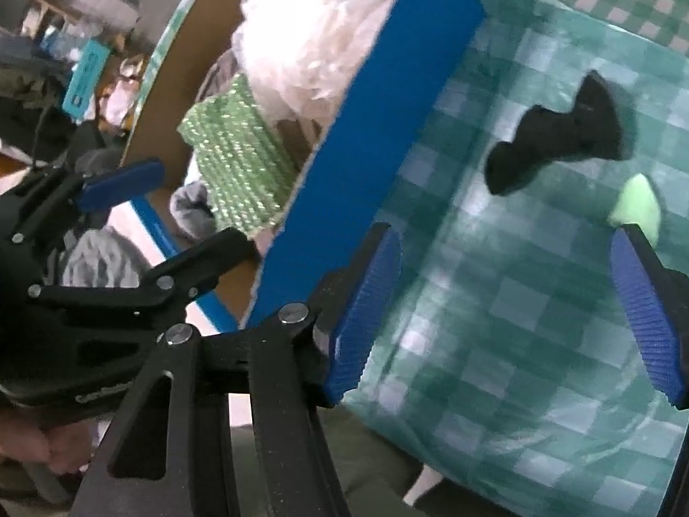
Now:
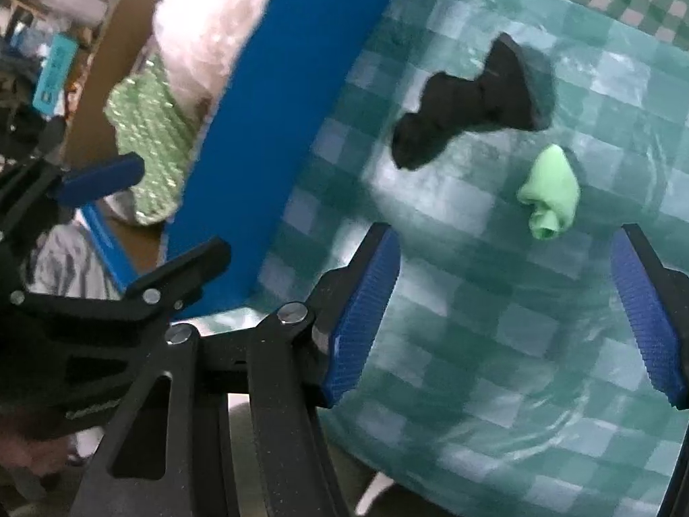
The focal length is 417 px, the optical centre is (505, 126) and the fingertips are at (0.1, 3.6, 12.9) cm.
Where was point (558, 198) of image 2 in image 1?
[644, 223]
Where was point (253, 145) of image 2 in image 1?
[352, 171]
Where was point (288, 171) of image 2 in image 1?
[376, 194]
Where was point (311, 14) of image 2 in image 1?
[412, 46]
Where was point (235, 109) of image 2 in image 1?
[341, 137]
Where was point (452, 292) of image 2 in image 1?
[539, 309]
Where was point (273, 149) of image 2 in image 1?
[367, 174]
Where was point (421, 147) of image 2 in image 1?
[515, 175]
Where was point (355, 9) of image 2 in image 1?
[447, 41]
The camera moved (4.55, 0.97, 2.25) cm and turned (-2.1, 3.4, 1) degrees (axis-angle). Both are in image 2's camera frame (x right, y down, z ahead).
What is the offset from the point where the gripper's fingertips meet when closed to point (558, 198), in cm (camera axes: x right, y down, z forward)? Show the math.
In image 1: (644, 223)
Lens distortion: too large to triangulate
Depth ≈ 23.4 cm
Right of the camera = (x − centre x) × depth / focal length = (558 − 505) × 23.4 / 417 = 3.0 cm
Down from the camera = (y − centre y) × depth / focal length = (198 − 126) × 23.4 / 417 = 4.0 cm
From the fingertips = (right, down, depth) − fingertips = (3.0, 4.0, 23.4) − (0.1, 3.6, 12.9) = (2.9, 0.4, 10.5) cm
Would closing now pinch that exact spot? no
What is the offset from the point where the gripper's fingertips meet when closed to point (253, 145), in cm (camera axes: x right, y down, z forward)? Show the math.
In image 1: (352, 171)
Lens distortion: too large to triangulate
Depth ≈ 23.0 cm
Right of the camera ≈ -16.0 cm
Down from the camera ≈ 1.2 cm
From the fingertips = (right, down, depth) − fingertips = (-16.0, 1.2, 23.0) − (0.1, 3.6, 12.9) = (-16.1, -2.4, 10.1) cm
Would closing now pinch that exact spot? no
